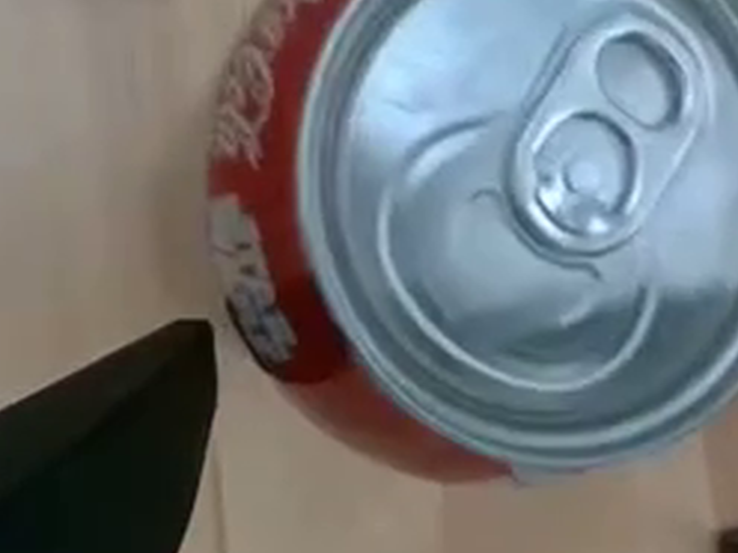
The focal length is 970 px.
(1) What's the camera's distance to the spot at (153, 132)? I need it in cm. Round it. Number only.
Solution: 20
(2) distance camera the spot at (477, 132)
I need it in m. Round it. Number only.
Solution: 0.09
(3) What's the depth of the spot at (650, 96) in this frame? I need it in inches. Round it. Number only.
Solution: 4
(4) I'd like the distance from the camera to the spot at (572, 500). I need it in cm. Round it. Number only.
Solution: 23
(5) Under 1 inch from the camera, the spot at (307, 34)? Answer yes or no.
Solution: no
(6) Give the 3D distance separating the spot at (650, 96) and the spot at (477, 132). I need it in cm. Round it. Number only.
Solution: 2
